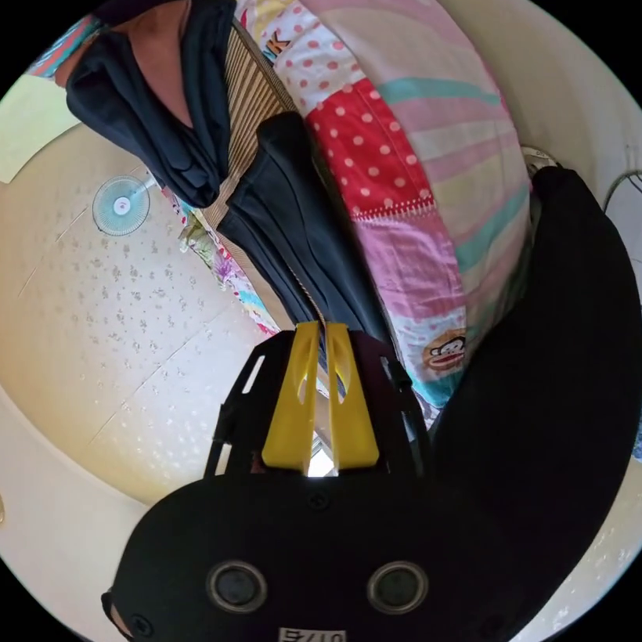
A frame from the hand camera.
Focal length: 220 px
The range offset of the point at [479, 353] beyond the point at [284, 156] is 6.3 centimeters.
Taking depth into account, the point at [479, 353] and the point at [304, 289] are 34.8 centimeters apart.
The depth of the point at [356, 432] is 6.5 centimeters.
